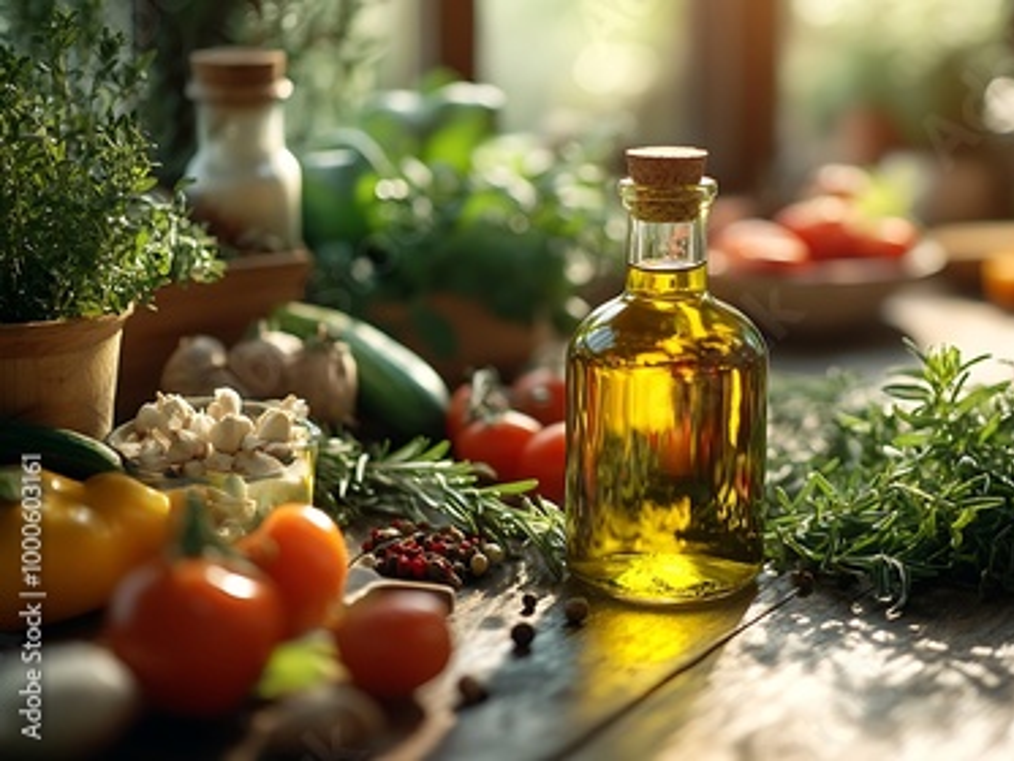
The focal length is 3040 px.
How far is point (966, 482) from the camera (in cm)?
142.8
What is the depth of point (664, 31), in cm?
226.4
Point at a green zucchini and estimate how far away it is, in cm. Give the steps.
Location: (379, 370)
Endpoints: (289, 303), (444, 430)
Size in pixels = √((444 - 289)² + (430 - 303)²) = 200 px
True size ≈ 10.8 cm
Distance from the camera = focal length · true size / size in pixels = 3040 · 10.8 / 200 = 164.2 cm
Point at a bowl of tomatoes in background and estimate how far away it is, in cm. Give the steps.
Location: (819, 264)
Endpoints: (713, 275), (941, 251)
Size in pixels = √((941 - 713)² + (275 - 251)²) = 229 px
True size ≈ 15.0 cm
Distance from the camera = focal length · true size / size in pixels = 3040 · 15.0 / 229 = 199.1 cm
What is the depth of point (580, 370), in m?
1.389
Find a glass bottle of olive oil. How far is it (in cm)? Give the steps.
Location: (664, 409)
Endpoints: (664, 599), (670, 148)
Size in pixels = √((670 - 664)² + (599 - 148)²) = 451 px
True size ≈ 20.6 cm
Distance from the camera = focal length · true size / size in pixels = 3040 · 20.6 / 451 = 138.9 cm
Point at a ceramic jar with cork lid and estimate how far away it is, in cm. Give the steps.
Location: (243, 150)
Endpoints: (232, 47), (256, 251)
Size in pixels = √((256 - 232)² + (251 - 47)²) = 205 px
True size ≈ 11.1 cm
Distance from the camera = focal length · true size / size in pixels = 3040 · 11.1 / 205 = 164.6 cm
